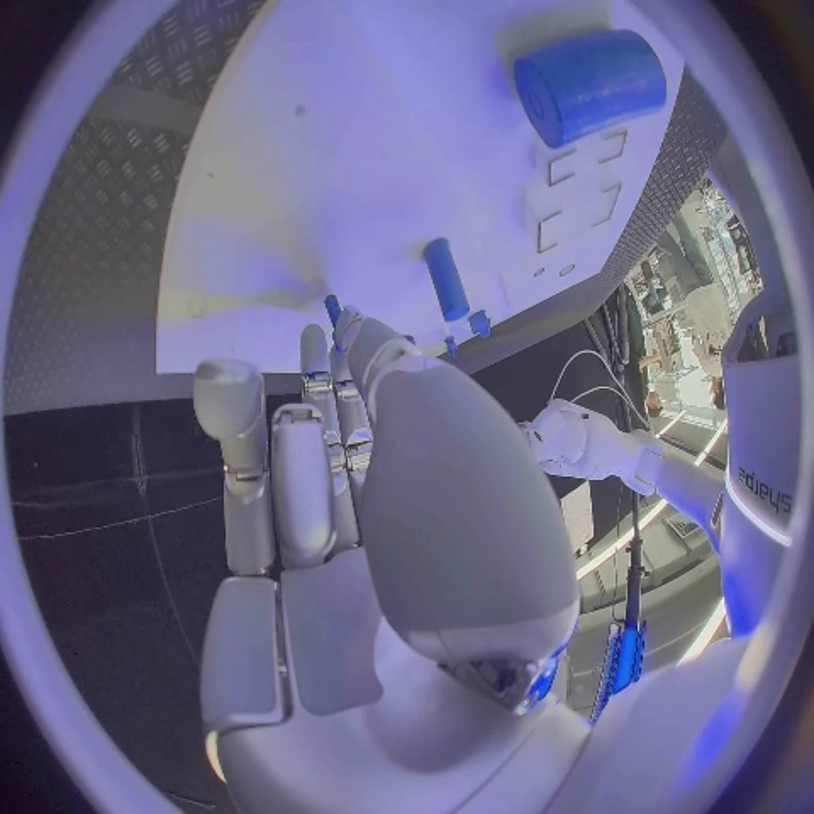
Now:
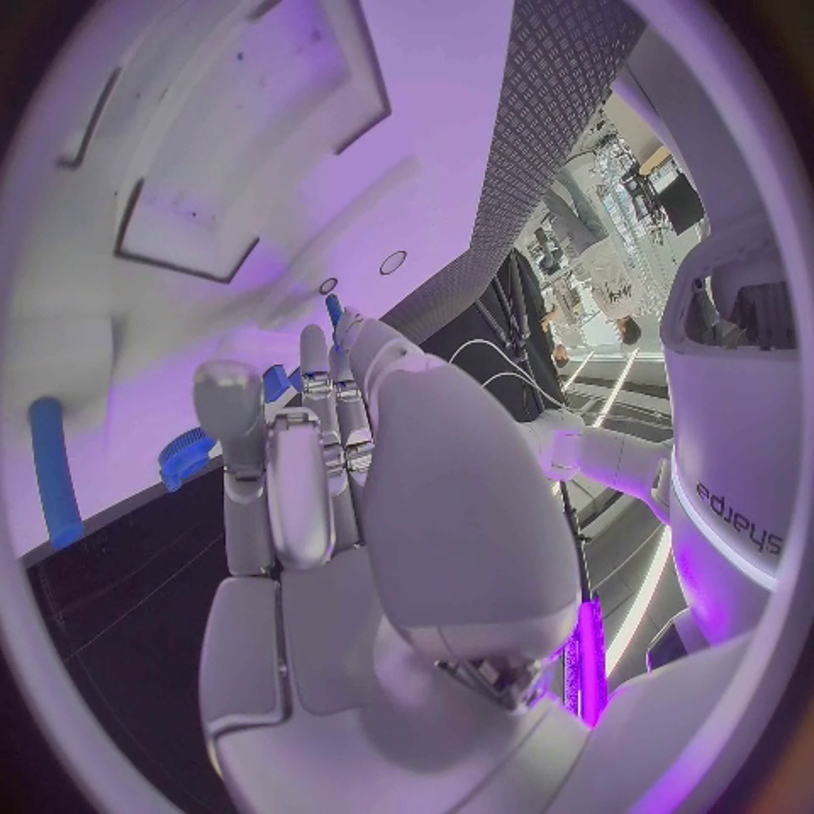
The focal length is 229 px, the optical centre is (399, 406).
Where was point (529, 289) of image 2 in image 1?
[632, 323]
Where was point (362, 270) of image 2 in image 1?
[551, 268]
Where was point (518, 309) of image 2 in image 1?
[621, 336]
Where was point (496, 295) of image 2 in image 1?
[603, 319]
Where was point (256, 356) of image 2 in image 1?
[482, 297]
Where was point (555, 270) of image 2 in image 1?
[658, 310]
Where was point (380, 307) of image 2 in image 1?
[539, 297]
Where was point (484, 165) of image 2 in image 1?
[622, 225]
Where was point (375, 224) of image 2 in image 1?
[570, 246]
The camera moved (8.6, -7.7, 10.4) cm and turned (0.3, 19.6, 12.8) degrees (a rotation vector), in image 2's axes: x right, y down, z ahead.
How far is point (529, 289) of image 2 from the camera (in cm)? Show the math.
Same point in image 1: (632, 323)
Lens distortion: too large to triangulate
Depth by eye: about 135.6 cm
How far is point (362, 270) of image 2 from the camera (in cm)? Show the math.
Same point in image 1: (551, 268)
Lens distortion: too large to triangulate
Depth by eye: about 14.2 cm
